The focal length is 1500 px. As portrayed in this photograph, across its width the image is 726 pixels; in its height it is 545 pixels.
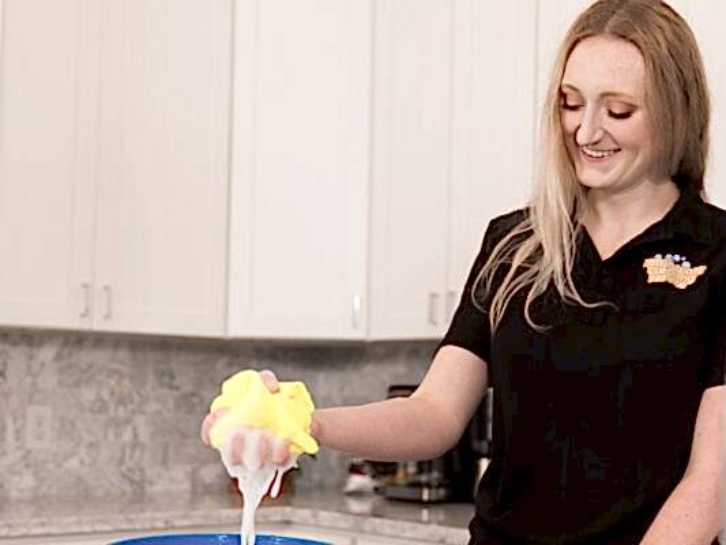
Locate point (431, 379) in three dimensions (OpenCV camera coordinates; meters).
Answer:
(0.08, 0.13, 1.76)

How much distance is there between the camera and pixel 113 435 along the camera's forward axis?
152 inches

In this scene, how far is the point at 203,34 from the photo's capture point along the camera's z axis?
3.71 metres

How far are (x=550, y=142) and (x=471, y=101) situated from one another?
1.89m

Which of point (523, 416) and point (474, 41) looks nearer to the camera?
point (523, 416)

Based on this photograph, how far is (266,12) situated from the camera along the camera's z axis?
3.75 metres

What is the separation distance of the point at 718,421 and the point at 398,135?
88.6 inches

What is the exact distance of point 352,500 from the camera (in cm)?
378

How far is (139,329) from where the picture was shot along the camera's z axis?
3.55 metres

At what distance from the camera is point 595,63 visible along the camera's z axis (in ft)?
5.39

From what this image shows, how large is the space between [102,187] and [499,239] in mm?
1868

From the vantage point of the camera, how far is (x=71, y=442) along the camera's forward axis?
12.3 feet

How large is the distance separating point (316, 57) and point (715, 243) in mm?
2262

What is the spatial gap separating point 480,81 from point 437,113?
0.15m

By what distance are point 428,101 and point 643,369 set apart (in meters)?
2.11

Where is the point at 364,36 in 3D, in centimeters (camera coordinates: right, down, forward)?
(0, -60, 381)

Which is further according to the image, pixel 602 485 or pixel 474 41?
pixel 474 41

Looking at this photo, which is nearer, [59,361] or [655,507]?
[655,507]

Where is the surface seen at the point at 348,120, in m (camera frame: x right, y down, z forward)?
(-0.04, -0.38, 3.79)

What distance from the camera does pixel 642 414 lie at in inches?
63.6

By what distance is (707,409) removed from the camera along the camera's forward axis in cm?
157
